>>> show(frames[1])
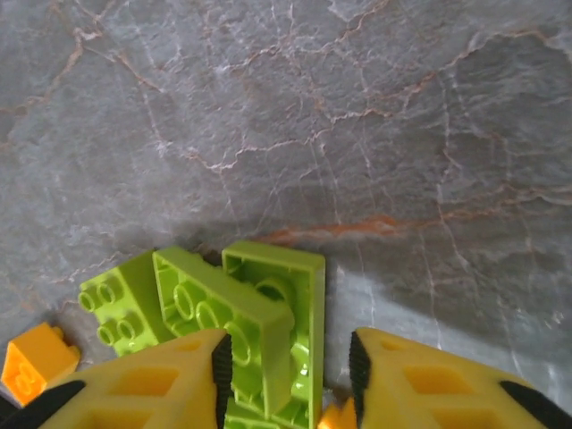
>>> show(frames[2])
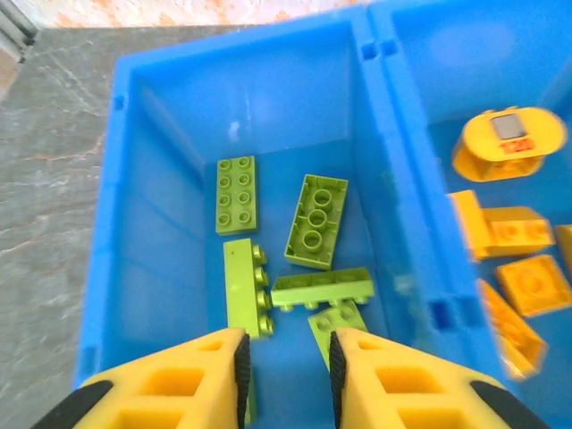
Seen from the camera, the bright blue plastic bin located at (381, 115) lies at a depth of 166 mm.
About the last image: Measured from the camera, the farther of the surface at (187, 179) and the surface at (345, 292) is the surface at (187, 179).
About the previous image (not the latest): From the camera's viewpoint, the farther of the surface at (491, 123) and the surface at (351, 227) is the surface at (351, 227).
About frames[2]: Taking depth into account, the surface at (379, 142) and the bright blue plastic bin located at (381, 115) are 13 mm apart.
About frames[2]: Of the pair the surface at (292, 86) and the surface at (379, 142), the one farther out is the surface at (292, 86).
